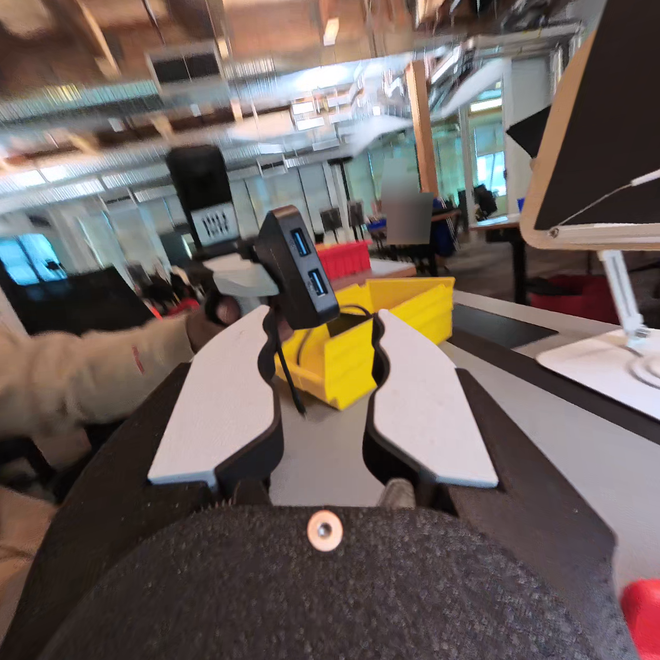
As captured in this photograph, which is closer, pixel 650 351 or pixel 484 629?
pixel 484 629

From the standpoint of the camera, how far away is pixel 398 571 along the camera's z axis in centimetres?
4.5

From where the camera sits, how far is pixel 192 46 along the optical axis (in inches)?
109.14

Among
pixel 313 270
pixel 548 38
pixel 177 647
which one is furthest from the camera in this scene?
pixel 548 38

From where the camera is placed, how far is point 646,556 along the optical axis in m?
0.17

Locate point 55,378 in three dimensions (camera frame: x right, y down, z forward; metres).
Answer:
(-0.305, 0.054, 0.318)

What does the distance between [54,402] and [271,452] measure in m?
0.38

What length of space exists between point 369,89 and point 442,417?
5.78m

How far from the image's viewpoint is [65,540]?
5.0 cm

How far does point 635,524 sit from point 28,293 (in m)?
1.43

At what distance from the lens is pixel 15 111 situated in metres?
2.72

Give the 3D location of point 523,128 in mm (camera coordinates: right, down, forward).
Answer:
(1071, -1116, 1618)

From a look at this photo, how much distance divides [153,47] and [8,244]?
403.5 cm

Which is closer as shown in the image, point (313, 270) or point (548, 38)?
point (313, 270)

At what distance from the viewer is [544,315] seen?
1.672 feet

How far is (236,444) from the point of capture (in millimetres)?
67

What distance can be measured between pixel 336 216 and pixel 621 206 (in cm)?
377.4

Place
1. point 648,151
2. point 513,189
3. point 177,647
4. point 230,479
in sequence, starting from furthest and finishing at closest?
point 513,189 > point 648,151 > point 230,479 > point 177,647

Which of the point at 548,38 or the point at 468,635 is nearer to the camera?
the point at 468,635

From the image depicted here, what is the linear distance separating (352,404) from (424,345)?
0.31 metres

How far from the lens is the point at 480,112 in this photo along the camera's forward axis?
492.0 cm

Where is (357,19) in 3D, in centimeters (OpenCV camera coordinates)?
(34.0, -381.3, 355.1)

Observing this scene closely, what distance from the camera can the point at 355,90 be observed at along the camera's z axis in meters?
4.51
